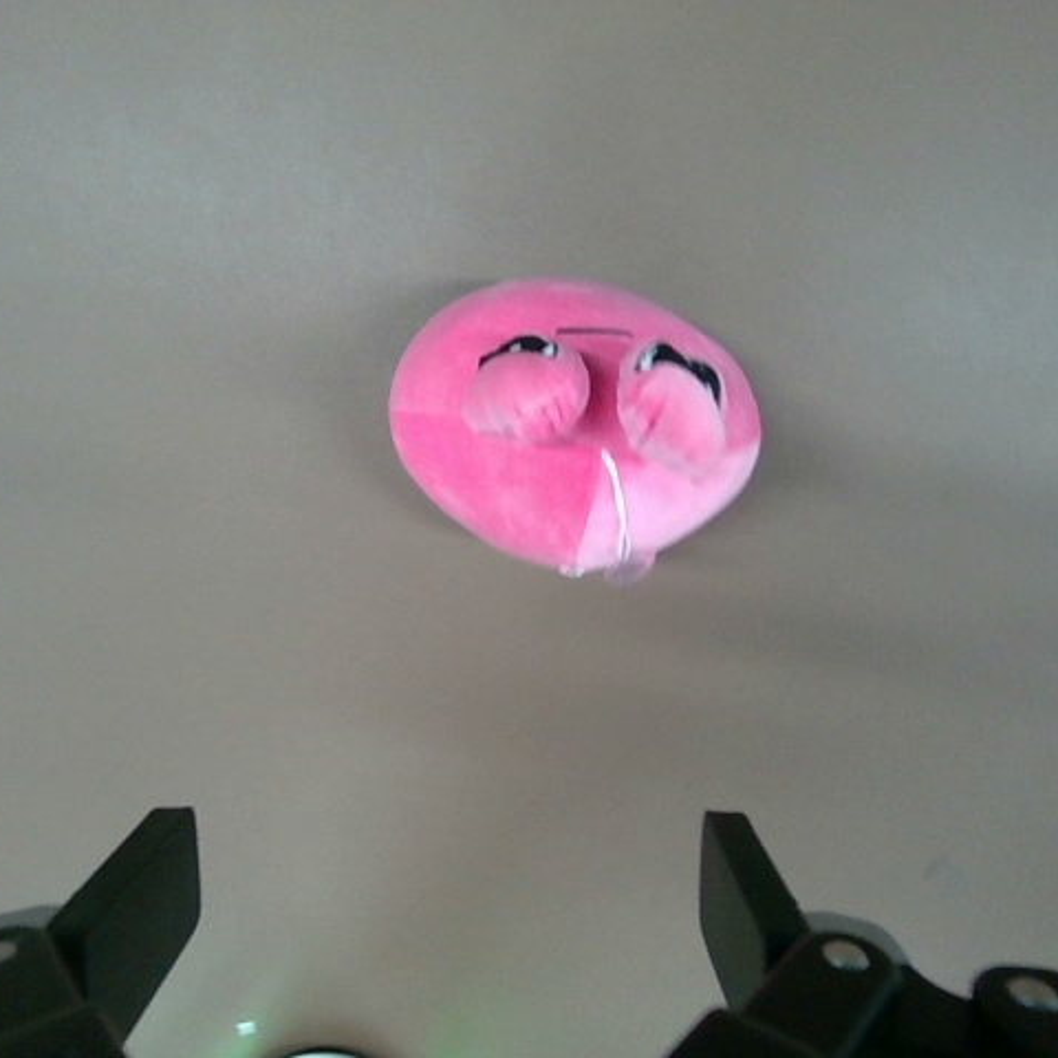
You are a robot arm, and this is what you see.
the pink toy span across:
7 inches
